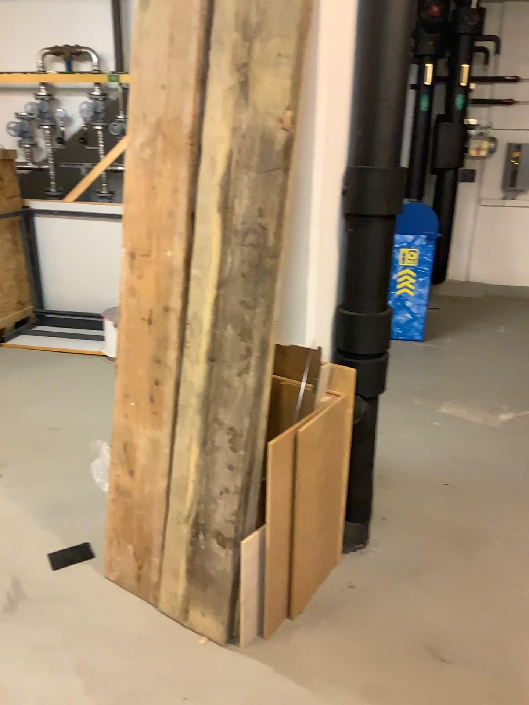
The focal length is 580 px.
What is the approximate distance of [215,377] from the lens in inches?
67.2

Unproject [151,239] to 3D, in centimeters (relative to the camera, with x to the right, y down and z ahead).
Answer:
(-34, -32, 179)

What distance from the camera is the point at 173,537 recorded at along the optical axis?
74.0 inches

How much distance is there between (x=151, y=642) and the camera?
1838mm

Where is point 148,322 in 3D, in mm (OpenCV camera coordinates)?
(-362, -71, 1845)

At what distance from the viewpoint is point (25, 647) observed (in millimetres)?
1812

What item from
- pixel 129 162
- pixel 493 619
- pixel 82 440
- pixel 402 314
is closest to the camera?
pixel 129 162

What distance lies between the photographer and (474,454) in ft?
9.85

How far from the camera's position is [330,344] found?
203 cm

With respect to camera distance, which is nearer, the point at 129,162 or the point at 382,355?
the point at 129,162

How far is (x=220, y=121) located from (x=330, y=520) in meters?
1.36

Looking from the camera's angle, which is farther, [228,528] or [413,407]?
[413,407]

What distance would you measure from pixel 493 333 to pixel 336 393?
338cm

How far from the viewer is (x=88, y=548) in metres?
2.22

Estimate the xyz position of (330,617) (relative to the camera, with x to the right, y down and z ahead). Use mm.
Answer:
(225, 913, 1960)

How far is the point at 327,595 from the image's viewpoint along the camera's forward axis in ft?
6.74

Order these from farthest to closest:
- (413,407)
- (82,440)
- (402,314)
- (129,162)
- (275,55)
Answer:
(402,314) > (413,407) > (82,440) > (129,162) > (275,55)

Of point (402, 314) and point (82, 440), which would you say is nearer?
point (82, 440)

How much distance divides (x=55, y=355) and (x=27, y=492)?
1.79 m

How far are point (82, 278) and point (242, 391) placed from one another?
3382mm

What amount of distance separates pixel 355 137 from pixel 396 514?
1557 mm

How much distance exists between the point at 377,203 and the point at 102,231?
3.14 metres

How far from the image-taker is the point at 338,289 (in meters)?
2.01
